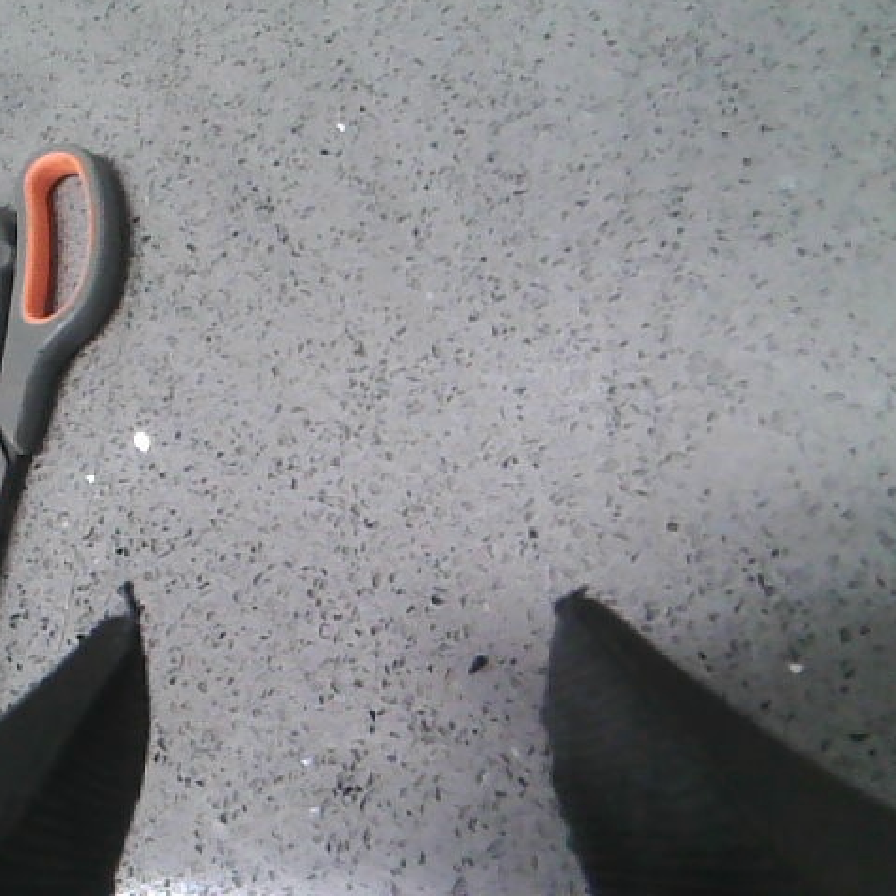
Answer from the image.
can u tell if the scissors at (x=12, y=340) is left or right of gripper left
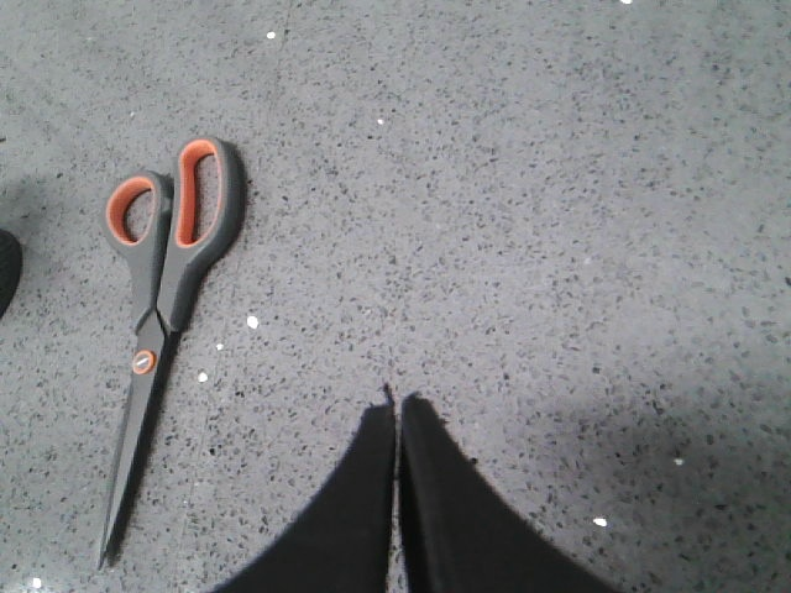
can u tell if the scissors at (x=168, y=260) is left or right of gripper left
